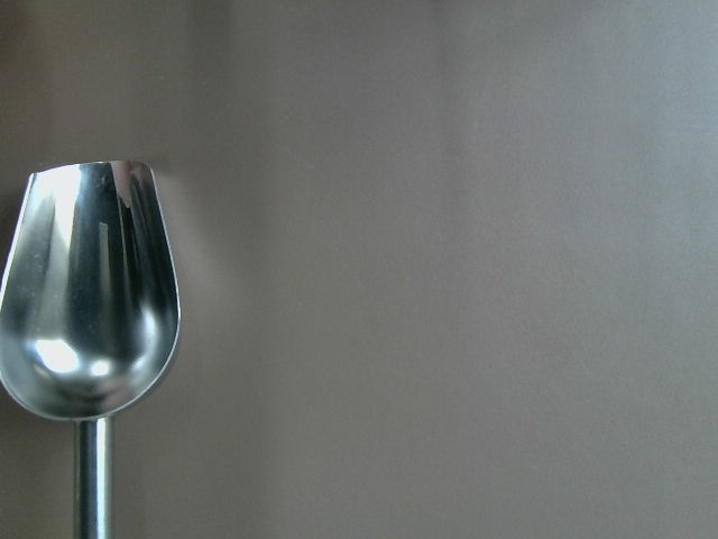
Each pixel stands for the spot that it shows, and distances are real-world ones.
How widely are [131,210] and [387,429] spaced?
7.77 inches

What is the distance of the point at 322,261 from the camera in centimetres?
31.5

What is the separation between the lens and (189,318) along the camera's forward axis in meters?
0.311

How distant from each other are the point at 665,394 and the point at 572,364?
0.062 m

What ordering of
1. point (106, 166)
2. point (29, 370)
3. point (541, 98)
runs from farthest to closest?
point (541, 98), point (106, 166), point (29, 370)

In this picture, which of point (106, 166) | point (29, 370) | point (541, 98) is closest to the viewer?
point (29, 370)

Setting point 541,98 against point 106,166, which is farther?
point 541,98

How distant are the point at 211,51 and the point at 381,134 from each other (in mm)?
115

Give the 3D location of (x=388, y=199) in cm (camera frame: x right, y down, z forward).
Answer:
(1.7, -4.2, 31.7)

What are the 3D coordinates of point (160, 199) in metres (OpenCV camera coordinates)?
(-0.120, -0.041, 0.312)

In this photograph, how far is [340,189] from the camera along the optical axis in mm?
316

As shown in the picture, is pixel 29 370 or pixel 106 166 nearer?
pixel 29 370

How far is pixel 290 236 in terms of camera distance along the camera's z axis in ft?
1.031

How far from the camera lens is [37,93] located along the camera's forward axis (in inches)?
12.22

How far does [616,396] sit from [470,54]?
0.755 ft

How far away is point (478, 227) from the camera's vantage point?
1.047 feet

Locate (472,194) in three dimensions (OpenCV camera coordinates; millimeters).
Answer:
(69, -45, 319)

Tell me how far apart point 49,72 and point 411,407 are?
297mm

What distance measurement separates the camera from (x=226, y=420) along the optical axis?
31.0 centimetres

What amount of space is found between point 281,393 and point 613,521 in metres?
0.218

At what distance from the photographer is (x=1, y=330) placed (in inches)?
10.69

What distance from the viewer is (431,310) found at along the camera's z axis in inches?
12.47
